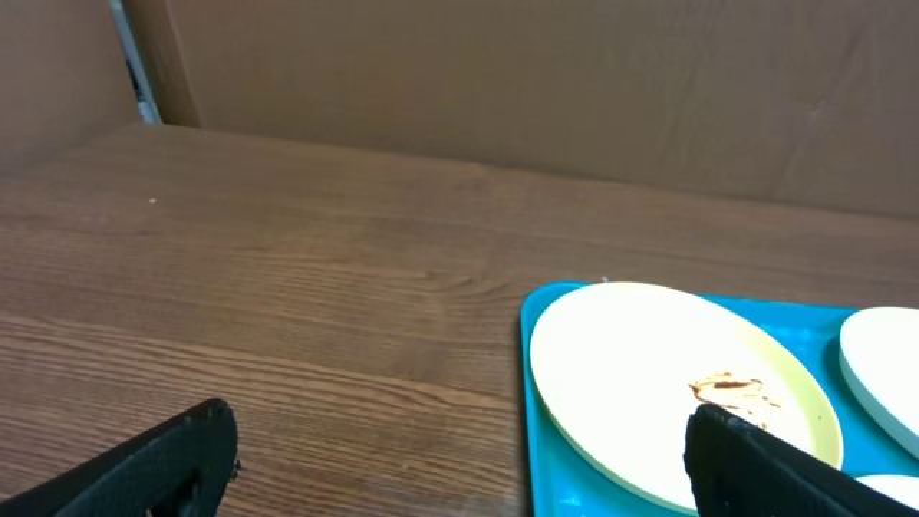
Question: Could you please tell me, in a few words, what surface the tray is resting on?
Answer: A brown wood-grain surface

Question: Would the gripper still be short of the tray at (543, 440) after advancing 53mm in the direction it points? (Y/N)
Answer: Y

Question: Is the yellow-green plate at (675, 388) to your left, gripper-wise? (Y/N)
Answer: N

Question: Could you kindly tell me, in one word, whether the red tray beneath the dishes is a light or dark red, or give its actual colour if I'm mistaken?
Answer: Blue

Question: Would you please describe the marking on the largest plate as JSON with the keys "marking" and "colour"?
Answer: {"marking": "smear", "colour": "brown"}

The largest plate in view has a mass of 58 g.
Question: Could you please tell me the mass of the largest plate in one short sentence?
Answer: The largest plate has a mass of 58 g.

